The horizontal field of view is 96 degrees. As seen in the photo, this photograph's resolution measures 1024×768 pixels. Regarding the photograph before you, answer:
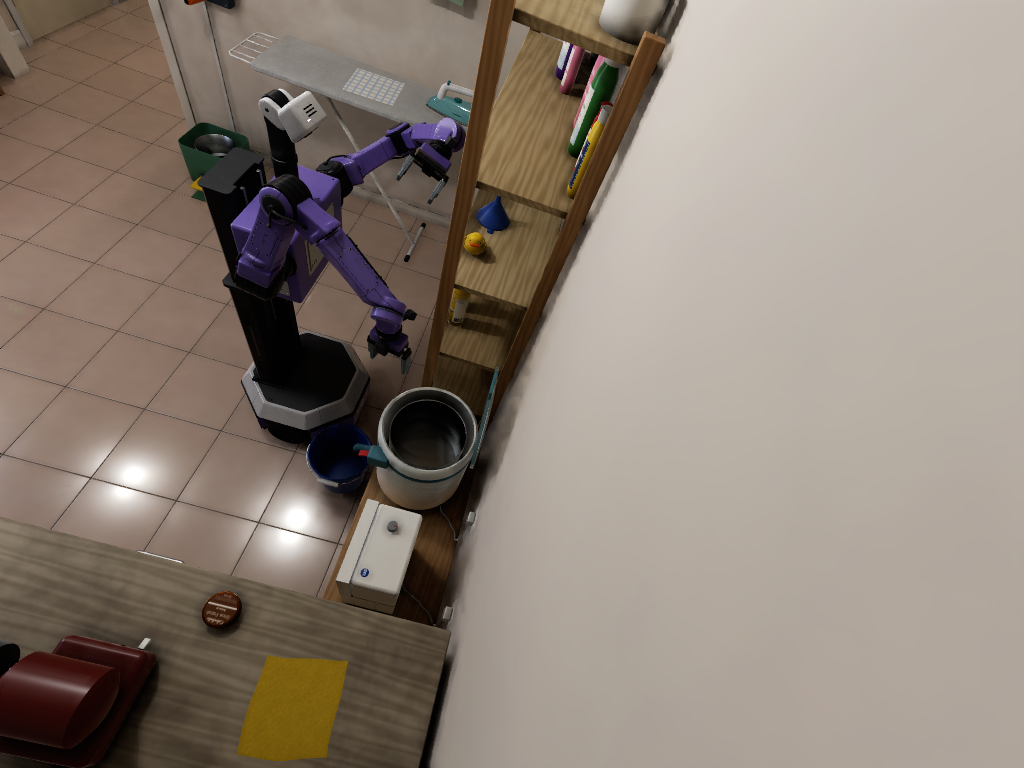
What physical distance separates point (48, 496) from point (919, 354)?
255.7cm

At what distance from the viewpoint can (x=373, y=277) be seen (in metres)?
1.144

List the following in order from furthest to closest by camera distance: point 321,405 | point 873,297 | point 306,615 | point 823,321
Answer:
1. point 321,405
2. point 306,615
3. point 823,321
4. point 873,297

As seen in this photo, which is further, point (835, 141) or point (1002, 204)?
point (835, 141)

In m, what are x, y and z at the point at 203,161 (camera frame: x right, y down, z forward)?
(-1.790, -1.291, 2.697)

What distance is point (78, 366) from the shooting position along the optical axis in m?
2.074

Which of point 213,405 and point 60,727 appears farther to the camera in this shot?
point 213,405

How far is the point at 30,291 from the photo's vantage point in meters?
2.202

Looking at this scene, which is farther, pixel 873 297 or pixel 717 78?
pixel 717 78

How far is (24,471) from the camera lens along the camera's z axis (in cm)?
180.9

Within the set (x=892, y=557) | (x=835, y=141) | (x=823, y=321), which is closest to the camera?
(x=892, y=557)

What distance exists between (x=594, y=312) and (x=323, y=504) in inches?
67.23

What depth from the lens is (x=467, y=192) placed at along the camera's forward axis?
3.539ft

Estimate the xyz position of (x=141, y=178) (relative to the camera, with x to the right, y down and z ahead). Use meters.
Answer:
(-2.186, -1.212, 2.741)

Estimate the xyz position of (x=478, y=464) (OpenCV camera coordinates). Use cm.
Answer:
(-14.6, 35.2, 203.1)

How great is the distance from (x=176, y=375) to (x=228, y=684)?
66.64 inches

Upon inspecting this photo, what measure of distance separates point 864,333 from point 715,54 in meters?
0.515

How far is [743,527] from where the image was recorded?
25.8cm

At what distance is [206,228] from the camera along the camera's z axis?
2.666 metres

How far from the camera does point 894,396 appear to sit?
193 millimetres

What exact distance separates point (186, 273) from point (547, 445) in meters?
2.545

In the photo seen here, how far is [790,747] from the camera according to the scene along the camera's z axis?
19.0 cm

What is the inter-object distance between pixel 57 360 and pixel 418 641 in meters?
2.171
